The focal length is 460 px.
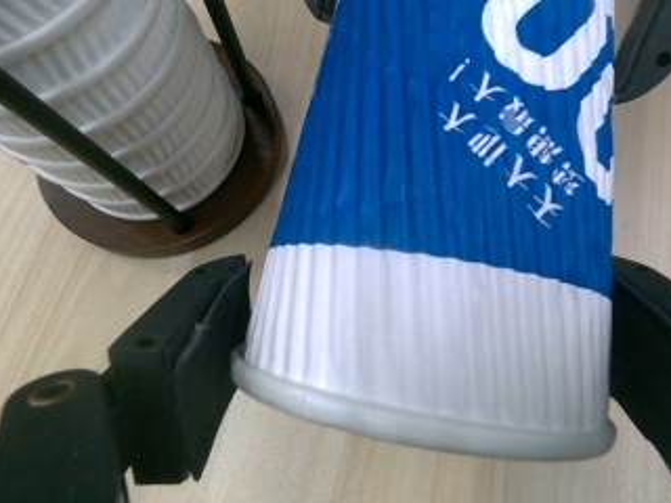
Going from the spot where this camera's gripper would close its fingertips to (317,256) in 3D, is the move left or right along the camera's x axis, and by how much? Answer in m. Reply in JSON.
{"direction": "left", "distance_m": 0.021}

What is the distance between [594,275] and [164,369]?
2.51 inches

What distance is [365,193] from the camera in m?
0.066

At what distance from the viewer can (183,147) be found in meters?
0.163

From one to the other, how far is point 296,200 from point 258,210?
0.438 feet

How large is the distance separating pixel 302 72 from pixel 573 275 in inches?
7.50

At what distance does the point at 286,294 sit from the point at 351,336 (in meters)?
0.013

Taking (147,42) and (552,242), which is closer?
(552,242)

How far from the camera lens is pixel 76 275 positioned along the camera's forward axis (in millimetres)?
202

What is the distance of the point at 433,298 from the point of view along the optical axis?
0.199 ft

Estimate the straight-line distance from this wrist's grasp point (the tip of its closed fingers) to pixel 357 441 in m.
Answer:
0.089

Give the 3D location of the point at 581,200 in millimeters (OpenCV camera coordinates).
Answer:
(37, -8, 65)

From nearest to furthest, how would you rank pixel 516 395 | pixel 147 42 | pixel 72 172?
pixel 516 395 → pixel 147 42 → pixel 72 172

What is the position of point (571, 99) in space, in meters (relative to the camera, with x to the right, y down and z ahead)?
(0.035, -0.023, 0.065)

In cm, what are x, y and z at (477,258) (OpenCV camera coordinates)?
(1.9, 0.1, 6.1)

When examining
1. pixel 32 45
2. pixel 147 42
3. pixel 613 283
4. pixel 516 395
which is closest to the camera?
pixel 516 395

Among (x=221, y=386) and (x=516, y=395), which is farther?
(x=221, y=386)

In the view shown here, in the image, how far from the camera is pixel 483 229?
0.062 meters

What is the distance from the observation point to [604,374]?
66mm

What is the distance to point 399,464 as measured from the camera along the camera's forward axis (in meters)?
0.169

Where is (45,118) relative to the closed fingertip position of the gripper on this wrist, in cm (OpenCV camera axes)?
(-8.8, -3.9, 0.2)

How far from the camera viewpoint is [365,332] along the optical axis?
0.066 meters

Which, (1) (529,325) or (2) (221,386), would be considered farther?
(2) (221,386)

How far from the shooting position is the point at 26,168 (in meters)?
0.220

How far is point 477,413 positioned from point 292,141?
17.1cm

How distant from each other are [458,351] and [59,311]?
7.53 inches

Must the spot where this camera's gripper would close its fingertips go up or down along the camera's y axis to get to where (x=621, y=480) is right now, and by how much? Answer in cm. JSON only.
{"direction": "down", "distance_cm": 7.8}
